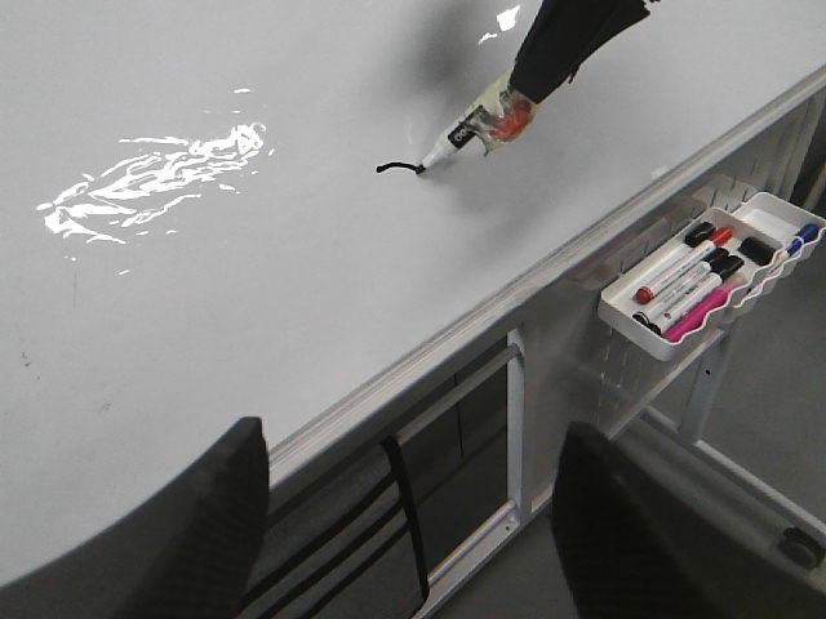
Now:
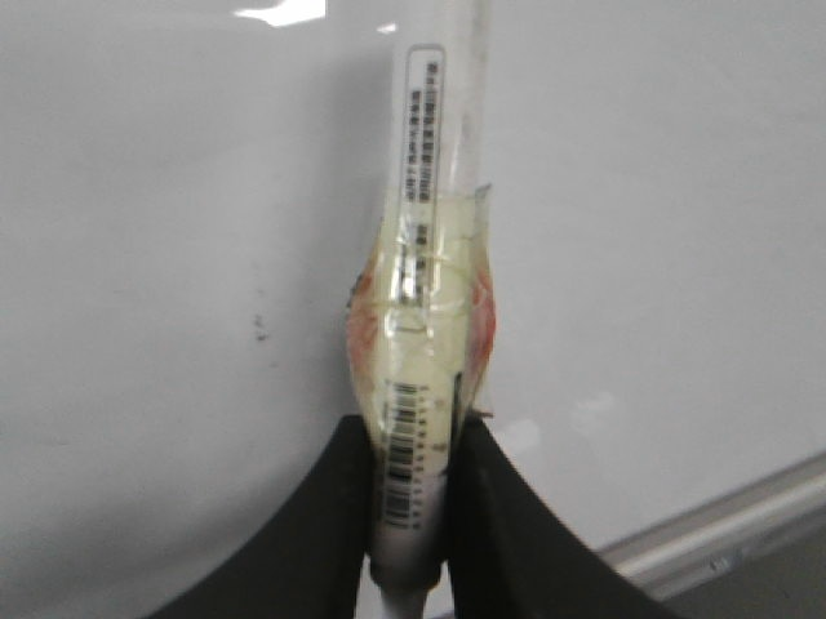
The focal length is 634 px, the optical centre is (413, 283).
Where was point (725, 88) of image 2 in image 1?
[252, 183]
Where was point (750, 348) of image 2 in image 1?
[327, 309]
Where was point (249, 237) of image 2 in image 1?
[3, 306]
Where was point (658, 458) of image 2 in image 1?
[296, 381]
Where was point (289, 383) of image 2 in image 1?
[46, 381]
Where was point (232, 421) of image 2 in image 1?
[17, 409]
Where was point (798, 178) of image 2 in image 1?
[314, 217]
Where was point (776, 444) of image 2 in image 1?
[368, 359]
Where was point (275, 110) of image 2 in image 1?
[2, 241]
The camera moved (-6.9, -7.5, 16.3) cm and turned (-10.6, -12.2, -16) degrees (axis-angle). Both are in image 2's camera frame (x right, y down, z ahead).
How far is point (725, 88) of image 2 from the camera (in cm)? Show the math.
Match in image 1: (252, 183)
Lens distortion: small
Corrected for the turn = (252, 183) rotated by (10.6, 12.2, 16) degrees = (435, 40)
Shift in x = 435 − 725 = -290 px
Pixels from centre = 435 − 413 = 22 px
Depth = (focal length × move right − pixels from centre × move ahead) / shift = (634 × (-6.9) − 22 × 16.3) / (-290) = (-4374.6 − 358.6) / (-290) = -4733.2 / (-290) = 16.3 cm
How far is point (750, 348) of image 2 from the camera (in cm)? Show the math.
Match in image 1: (327, 309)
Lens distortion: small
Corrected for the turn = (327, 309) rotated by (10.6, 12.2, 16) degrees = (474, 186)
Shift in x = 474 − 750 = -276 px
Pixels from centre = 474 − 413 = 61 px
Depth = (focal length × move right − pixels from centre × move ahead) / shift = (634 × (-6.9) − 61 × 16.3) / (-276) = (-4374.6 − 994.3) / (-276) = -5368.9 / (-276) = 19.5 cm
